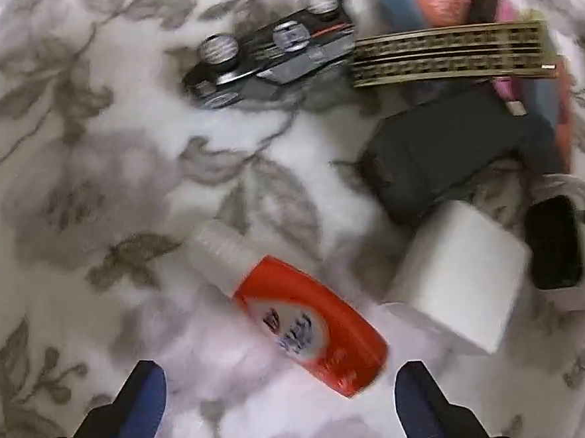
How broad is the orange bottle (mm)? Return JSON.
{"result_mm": 22}

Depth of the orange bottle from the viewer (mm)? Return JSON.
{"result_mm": 121}

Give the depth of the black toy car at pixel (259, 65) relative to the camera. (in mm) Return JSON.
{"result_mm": 129}

